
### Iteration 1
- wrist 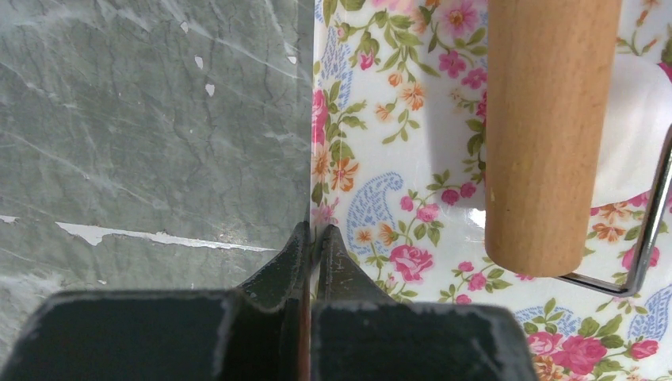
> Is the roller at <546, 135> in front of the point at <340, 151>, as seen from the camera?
yep
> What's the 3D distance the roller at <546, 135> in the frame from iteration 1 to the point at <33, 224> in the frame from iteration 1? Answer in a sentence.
The point at <33, 224> in the frame from iteration 1 lies at a distance from the roller at <546, 135> in the frame from iteration 1 of about 211 millimeters.
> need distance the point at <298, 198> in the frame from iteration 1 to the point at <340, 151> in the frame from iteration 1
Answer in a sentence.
The 3D distance between the point at <298, 198> in the frame from iteration 1 and the point at <340, 151> in the frame from iteration 1 comes to 29 millimeters.

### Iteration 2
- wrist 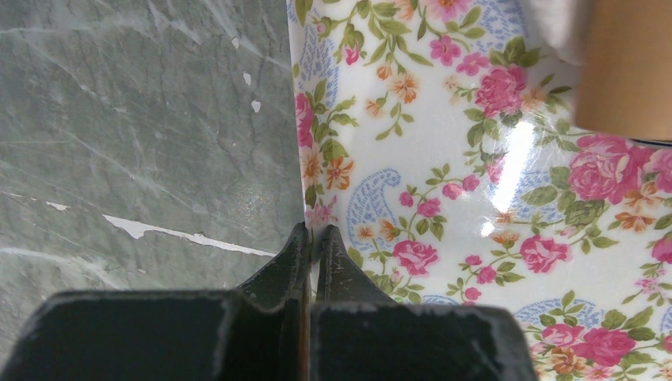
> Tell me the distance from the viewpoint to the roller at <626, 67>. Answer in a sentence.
From where the picture was taken, the roller at <626, 67> is about 95 millimeters away.
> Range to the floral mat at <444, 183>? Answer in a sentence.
In this image, the depth of the floral mat at <444, 183> is roughly 139 millimeters.
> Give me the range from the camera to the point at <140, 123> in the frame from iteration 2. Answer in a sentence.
The distance between the camera and the point at <140, 123> in the frame from iteration 2 comes out to 145 millimeters.
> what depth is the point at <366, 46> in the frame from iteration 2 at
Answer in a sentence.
The z-distance from the camera to the point at <366, 46> in the frame from iteration 2 is 122 millimeters.
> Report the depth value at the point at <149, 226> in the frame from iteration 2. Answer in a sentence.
The point at <149, 226> in the frame from iteration 2 appears at a camera distance of 166 millimeters.
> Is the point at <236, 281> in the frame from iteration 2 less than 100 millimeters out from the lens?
nope
